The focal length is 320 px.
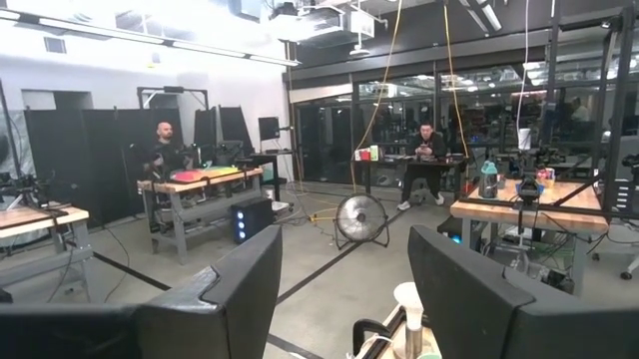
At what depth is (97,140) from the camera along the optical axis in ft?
13.129

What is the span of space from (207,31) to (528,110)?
4.545 metres

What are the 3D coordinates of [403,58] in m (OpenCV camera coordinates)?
(1.346, -2.035, 5.266)

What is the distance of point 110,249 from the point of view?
12.596 ft

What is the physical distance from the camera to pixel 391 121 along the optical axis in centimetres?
536.6

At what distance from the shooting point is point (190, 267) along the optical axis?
3.310 m

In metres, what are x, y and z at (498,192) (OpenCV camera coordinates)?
(1.237, 0.072, 2.244)

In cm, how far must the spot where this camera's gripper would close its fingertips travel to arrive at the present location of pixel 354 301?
264.5

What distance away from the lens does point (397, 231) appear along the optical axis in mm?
3991

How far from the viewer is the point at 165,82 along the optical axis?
4825 mm

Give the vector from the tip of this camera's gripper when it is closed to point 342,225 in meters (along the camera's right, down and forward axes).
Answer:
(0.225, 0.454, 3.440)

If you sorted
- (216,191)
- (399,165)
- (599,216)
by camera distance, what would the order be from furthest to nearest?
(399,165)
(216,191)
(599,216)

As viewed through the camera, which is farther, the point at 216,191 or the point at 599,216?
the point at 216,191

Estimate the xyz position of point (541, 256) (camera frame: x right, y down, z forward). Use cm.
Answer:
(182.2, 61.4, 264.9)

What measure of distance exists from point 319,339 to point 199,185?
2012mm

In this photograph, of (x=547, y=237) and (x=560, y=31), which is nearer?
(x=547, y=237)

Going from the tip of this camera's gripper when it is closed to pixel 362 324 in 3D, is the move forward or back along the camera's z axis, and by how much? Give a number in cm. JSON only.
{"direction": "forward", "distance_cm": 75.5}

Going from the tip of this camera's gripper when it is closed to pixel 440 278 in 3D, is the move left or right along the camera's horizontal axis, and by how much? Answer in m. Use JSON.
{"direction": "right", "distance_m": 0.021}

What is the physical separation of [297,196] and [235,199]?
6.073 ft

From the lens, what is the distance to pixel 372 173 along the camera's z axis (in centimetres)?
559.3

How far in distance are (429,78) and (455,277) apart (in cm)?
553.1

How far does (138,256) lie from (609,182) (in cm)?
420.7

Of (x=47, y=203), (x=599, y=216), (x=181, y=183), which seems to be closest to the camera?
(x=599, y=216)

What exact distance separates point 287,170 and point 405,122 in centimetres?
212.7

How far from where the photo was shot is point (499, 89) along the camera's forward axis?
454.5 cm

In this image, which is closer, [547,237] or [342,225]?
[547,237]

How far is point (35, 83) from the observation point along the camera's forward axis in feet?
12.556
